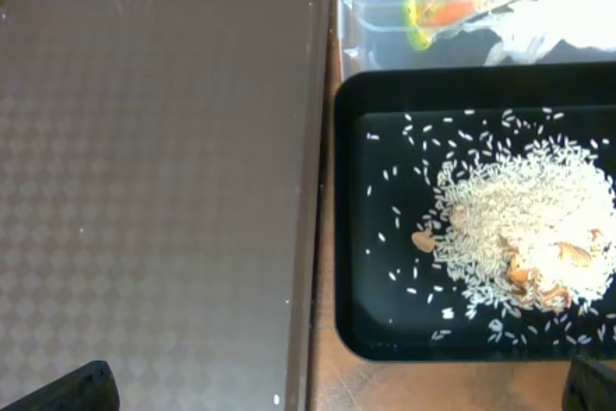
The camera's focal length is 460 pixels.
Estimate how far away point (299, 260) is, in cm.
31.1
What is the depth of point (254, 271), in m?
0.31
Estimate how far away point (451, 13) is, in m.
0.33
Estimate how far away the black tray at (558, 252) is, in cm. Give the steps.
True size ≈ 19.0 cm
Endpoints: (557, 66), (560, 358)
Size in the image = √((560 - 557)² + (358 - 66)²) = 292 px
Distance from the camera = focal length × true size / size in the image = 460 × 19.0 / 292 = 29.9 cm
